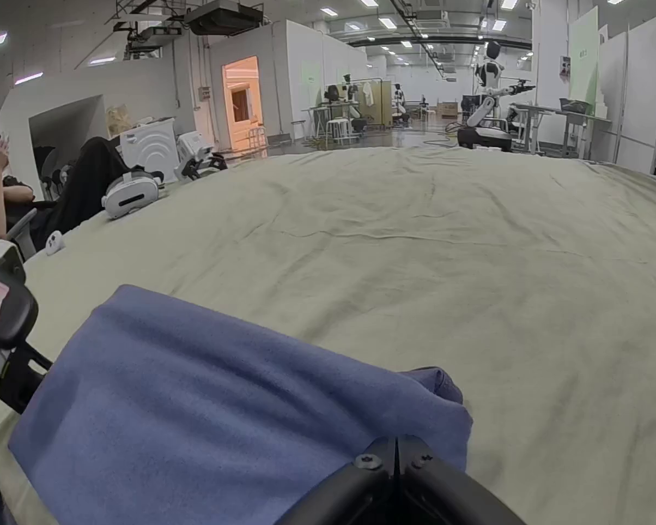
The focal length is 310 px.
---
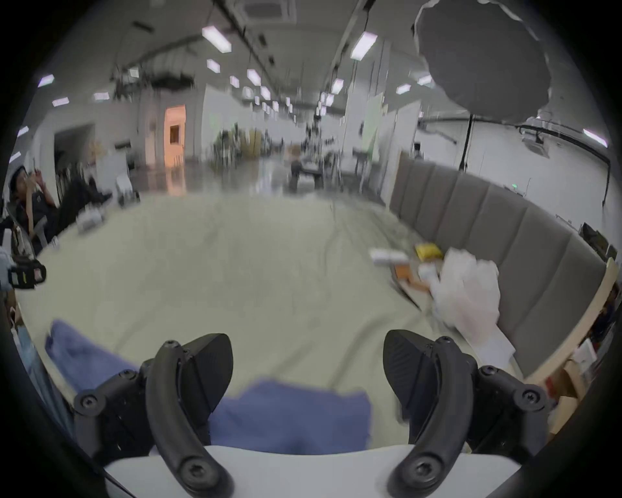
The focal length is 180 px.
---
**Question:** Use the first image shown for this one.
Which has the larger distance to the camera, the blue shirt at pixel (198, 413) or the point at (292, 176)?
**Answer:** Farther: the point at (292, 176)

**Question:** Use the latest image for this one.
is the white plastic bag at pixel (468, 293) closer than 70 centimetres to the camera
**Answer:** yes

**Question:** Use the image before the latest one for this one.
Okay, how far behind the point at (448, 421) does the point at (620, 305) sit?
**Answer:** Approximately 6.4 centimetres.

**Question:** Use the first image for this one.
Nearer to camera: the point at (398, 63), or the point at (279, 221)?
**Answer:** It's the point at (279, 221).

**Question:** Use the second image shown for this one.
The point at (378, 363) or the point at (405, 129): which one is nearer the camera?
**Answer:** The point at (378, 363).

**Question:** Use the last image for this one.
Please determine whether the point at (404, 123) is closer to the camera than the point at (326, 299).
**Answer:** no

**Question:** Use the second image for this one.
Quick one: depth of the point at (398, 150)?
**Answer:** About 249.0 centimetres.

